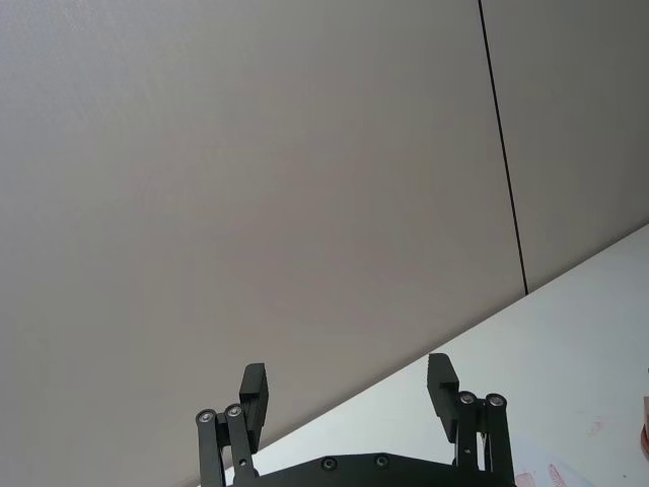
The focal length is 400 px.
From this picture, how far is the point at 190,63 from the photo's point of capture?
32.7cm

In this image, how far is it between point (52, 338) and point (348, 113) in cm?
32.4

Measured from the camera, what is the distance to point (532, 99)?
49.1 cm

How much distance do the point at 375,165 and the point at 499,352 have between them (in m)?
0.248

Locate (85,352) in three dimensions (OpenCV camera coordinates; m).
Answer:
(-0.199, 0.095, 0.328)

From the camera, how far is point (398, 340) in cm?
46.3

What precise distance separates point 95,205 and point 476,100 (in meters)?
0.403

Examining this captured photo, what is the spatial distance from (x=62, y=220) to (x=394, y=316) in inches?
13.21

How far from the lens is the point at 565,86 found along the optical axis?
0.509m

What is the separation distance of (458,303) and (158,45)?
0.420 meters

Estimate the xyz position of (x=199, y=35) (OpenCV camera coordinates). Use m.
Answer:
(-0.105, -0.167, 0.327)

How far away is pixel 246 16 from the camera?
340mm

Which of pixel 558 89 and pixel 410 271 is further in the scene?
pixel 558 89

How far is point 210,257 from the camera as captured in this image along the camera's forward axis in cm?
35.9

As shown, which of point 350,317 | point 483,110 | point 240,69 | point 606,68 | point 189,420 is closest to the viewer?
point 240,69

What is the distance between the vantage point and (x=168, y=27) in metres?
0.316

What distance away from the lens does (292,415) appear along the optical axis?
16.48 inches

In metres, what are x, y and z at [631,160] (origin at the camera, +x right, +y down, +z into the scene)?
(0.457, -0.115, 0.592)

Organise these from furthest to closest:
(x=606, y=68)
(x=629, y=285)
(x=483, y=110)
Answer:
(x=606, y=68) → (x=629, y=285) → (x=483, y=110)

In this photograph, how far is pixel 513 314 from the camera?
50.0 centimetres

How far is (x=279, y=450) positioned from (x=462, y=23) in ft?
1.595

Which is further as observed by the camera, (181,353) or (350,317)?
(350,317)
